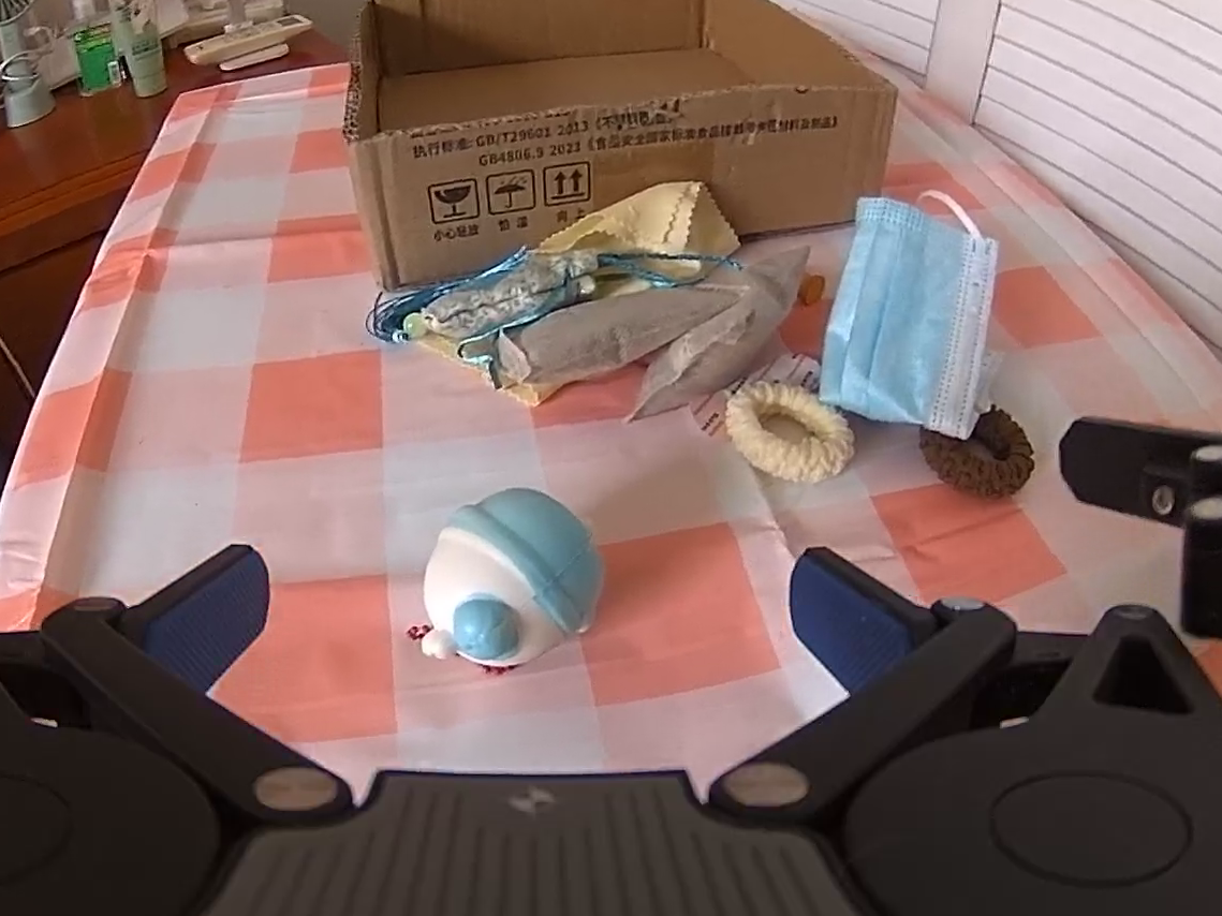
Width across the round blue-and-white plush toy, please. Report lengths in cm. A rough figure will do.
5cm.
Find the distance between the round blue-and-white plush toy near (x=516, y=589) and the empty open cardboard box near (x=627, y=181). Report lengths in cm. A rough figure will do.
20cm.
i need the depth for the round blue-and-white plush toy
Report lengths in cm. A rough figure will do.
20cm.
